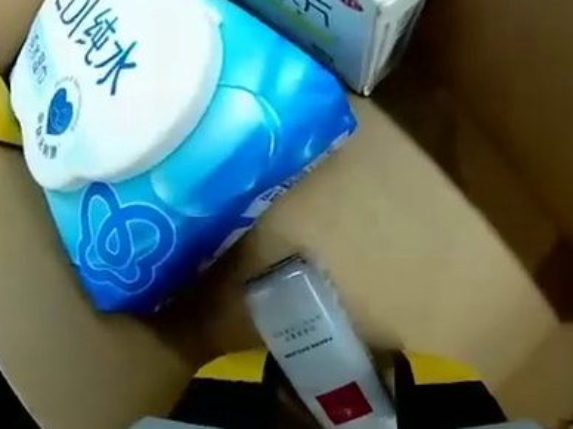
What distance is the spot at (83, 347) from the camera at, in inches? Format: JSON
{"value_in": 2.9}
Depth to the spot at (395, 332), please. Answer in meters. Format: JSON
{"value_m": 0.116}
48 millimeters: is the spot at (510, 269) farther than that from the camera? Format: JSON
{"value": true}
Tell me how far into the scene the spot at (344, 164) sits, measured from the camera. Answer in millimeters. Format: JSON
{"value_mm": 119}
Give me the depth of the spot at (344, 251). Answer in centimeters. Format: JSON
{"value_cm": 11.9}
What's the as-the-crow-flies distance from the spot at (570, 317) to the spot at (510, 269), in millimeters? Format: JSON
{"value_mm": 48}
